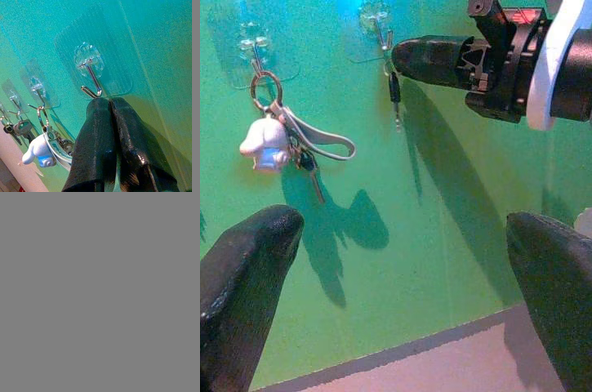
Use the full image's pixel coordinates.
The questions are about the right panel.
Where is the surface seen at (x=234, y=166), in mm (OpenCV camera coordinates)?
(-122, -22, 244)

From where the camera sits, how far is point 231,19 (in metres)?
0.215

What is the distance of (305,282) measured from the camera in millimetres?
295

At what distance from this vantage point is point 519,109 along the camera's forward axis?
0.632 ft

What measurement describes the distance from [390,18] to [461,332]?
1.066 ft

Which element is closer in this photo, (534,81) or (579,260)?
(579,260)

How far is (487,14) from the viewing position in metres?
0.164

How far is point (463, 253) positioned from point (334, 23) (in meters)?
0.235

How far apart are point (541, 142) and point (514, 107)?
14.5 centimetres

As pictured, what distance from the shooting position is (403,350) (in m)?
0.365

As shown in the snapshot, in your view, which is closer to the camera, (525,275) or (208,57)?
(525,275)

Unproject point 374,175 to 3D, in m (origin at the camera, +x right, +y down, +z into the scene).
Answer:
(-0.018, -0.017, 0.282)

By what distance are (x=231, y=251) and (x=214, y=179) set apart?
0.204 meters

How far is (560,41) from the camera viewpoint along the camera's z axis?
0.167 meters

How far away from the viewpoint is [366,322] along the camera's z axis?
0.332 m

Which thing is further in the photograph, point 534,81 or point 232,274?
point 534,81

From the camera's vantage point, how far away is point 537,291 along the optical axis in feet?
0.283
